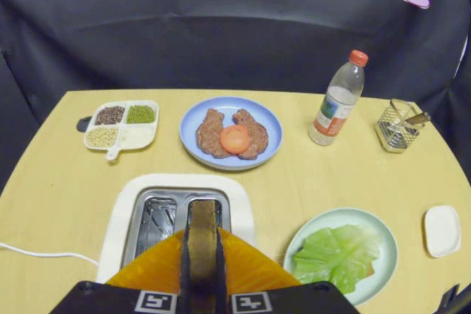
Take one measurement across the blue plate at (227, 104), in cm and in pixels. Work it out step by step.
Physical size ≈ 20.7 cm
Opposite edges: (180, 133), (282, 133)
Size in the image = 282 - 180 = 102 px
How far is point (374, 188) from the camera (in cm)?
36.2
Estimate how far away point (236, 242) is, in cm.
12.1
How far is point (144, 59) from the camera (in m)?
0.652
